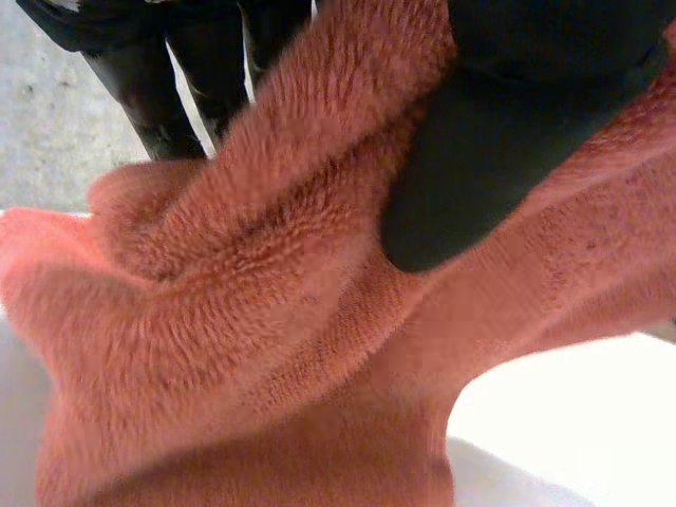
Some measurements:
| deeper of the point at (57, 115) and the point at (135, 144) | The point at (135, 144). |
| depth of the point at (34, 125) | 51.4 cm. |
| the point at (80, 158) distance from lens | 56.1 cm. |
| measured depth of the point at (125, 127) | 59.1 cm. |
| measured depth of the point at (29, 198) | 53.1 cm. |
